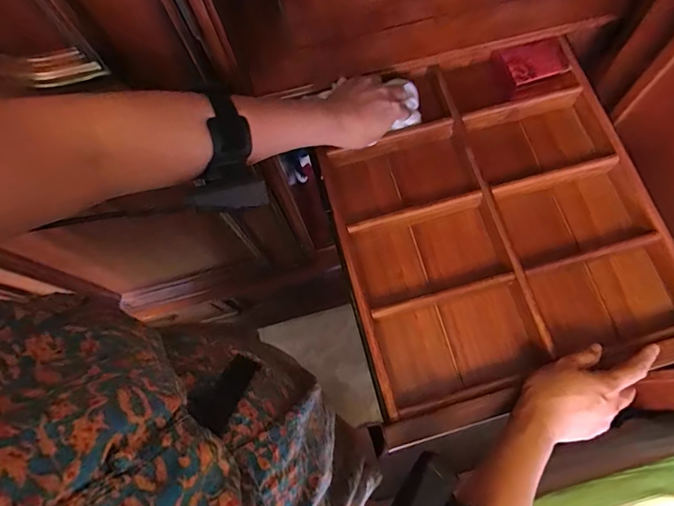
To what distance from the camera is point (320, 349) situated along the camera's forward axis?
1.434 metres

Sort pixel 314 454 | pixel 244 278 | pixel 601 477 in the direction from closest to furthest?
pixel 314 454 → pixel 601 477 → pixel 244 278

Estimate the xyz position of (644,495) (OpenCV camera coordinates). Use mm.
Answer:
(508, 400, 661)

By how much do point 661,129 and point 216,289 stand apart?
89.2 cm

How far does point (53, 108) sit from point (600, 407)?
0.517 metres

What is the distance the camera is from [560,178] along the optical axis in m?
0.528

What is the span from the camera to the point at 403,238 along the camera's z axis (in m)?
0.543

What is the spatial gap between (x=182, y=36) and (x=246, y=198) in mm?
178

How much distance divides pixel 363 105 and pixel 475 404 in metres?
0.345

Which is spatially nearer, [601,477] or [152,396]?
[152,396]

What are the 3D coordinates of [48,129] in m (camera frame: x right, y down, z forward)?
(-0.194, -0.084, 0.308)

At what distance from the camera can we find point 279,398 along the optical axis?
1.499 feet

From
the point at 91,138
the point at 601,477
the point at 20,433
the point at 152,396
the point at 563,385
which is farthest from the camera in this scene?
the point at 601,477

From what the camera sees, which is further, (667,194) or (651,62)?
(667,194)

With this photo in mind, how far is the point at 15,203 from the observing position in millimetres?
308

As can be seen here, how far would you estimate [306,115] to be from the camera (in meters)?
0.433

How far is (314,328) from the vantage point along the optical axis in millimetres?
1428

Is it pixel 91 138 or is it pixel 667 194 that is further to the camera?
pixel 667 194

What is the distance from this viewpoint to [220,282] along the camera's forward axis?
1006 mm

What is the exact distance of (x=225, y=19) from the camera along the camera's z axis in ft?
2.165

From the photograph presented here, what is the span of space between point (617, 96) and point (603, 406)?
414 millimetres

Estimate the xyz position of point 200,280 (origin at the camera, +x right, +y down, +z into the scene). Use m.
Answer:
(-0.299, 0.062, 0.976)

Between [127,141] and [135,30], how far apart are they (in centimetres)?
14.9
